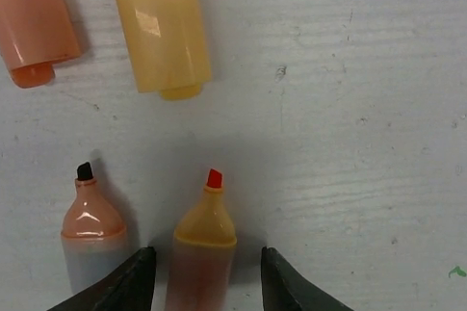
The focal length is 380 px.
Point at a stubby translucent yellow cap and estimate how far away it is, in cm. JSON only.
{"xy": [161, 22], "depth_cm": 10.7}
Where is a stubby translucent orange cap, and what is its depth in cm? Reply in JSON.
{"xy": [26, 17], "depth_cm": 10.4}
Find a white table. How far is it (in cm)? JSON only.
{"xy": [382, 99], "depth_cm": 13.3}
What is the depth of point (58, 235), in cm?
14.6
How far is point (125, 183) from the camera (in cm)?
14.0
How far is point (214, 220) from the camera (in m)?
0.14
